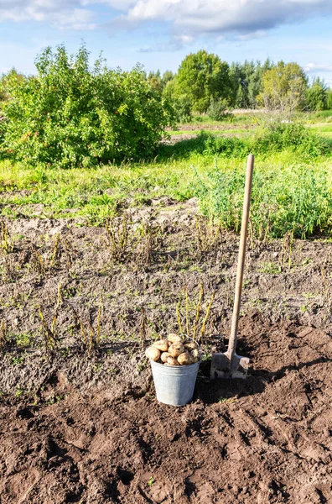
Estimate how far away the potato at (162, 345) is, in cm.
325.6
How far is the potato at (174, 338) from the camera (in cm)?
333.0
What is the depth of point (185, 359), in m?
3.14
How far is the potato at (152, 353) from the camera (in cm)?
321.3
